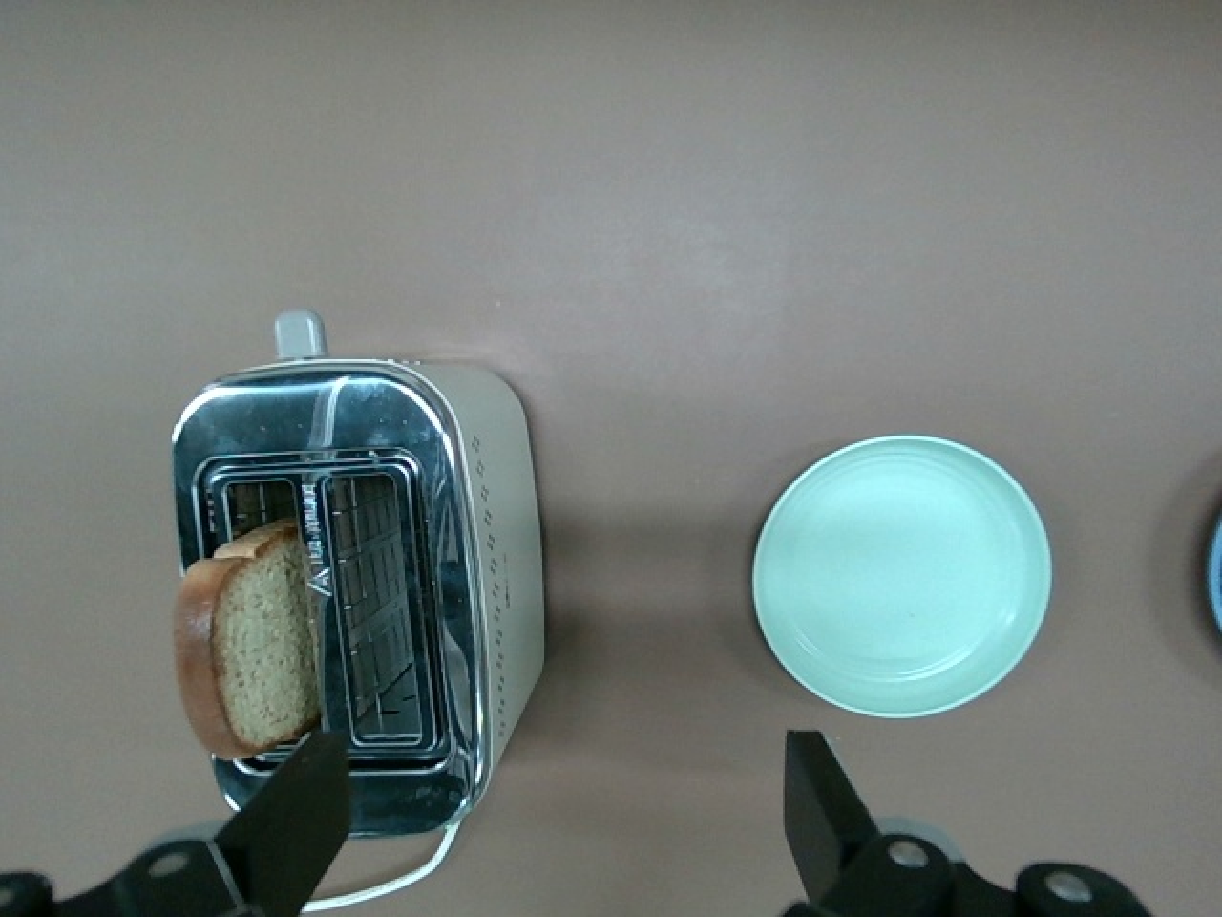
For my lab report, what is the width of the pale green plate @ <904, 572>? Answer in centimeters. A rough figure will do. About 20 cm, judging by the image.
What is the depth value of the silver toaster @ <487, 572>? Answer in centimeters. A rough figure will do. Roughly 38 cm.
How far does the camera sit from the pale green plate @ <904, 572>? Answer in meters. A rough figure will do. Approximately 0.52 m.
